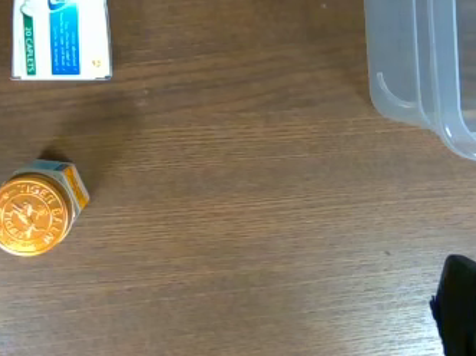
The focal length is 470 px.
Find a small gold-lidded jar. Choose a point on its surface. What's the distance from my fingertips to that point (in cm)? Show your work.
Where the fingertips would meet: pixel (211, 283), depth ≈ 9.5 cm
Small gold-lidded jar: pixel (39, 201), depth ≈ 22.1 cm
Forward = object depth - fingertip depth = 22.1 - 9.5 = 12.6 cm
Right of the fingertips ≈ -8.3 cm
Down from the fingertips ≈ 0.6 cm
Distance = √(forward² + right² + down²) = √(12.6² + (-8.3)² + 0.6²) = 15.1 cm
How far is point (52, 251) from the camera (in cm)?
27.6
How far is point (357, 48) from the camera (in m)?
0.284
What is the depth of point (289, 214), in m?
0.287
